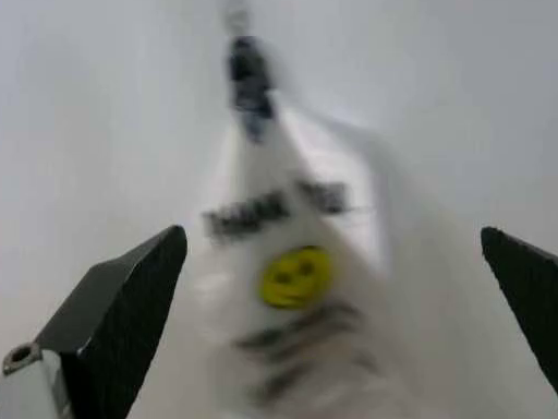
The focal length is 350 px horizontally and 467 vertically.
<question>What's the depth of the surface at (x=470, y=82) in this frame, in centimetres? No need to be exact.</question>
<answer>43 centimetres</answer>
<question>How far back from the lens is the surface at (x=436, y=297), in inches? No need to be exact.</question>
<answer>19 inches</answer>
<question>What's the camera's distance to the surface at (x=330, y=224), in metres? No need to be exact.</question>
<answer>0.43 metres</answer>
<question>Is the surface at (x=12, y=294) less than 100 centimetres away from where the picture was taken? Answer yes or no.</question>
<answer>Yes</answer>
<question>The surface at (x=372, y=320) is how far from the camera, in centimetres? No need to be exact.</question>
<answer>51 centimetres</answer>
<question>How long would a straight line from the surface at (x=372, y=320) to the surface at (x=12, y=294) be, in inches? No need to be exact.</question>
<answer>25 inches</answer>
